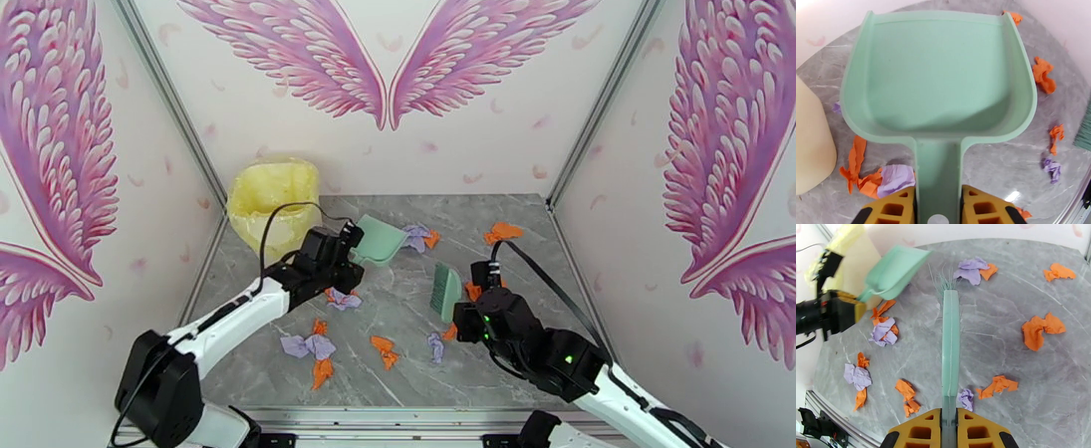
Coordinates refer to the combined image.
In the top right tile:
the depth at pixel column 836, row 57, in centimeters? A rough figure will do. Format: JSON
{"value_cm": 29}
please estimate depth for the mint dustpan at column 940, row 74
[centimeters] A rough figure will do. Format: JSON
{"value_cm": 12}
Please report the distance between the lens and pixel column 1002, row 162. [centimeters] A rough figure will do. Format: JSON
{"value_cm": 25}
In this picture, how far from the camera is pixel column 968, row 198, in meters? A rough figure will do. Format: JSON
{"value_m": 0.07}
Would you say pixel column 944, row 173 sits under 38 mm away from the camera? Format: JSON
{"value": false}
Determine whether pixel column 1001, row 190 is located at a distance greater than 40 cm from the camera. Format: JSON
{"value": false}
